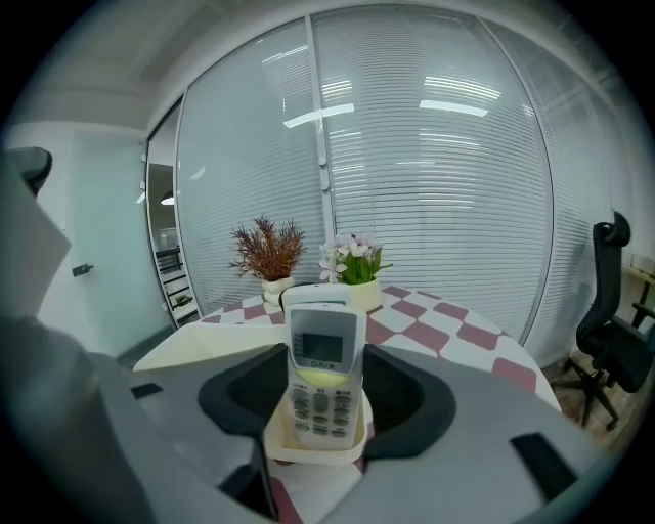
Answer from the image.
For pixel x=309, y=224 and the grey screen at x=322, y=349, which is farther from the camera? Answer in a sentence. Pixel x=309, y=224 is the more distant one.
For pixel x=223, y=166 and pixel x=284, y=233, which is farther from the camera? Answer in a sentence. Pixel x=223, y=166 is the more distant one.
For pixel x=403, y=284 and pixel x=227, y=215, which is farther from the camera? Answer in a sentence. Pixel x=227, y=215 is the more distant one.
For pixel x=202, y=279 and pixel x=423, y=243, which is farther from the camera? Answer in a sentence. Pixel x=202, y=279 is the more distant one.
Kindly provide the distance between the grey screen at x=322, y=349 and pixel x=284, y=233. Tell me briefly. 16.2in or so.
